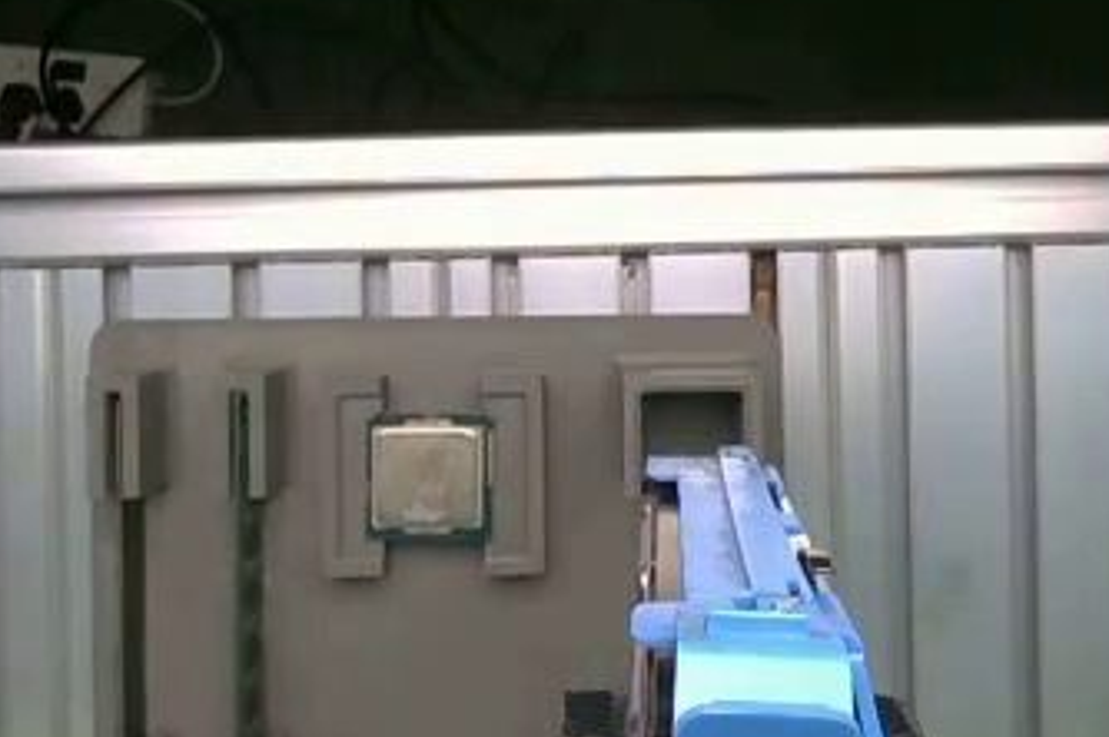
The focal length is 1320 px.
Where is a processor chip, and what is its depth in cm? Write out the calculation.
Pixel: (429, 483)
Endpoints: (429, 416), (429, 536)
Size in pixels = 536 - 416 = 120 px
Actual size ~ 3.5 cm
Depth = focal length * actual size / size in pixels = 1320 * 3.5 / 120 = 38.5 cm
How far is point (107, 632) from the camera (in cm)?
38.2
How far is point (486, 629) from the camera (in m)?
0.395
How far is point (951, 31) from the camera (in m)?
1.238
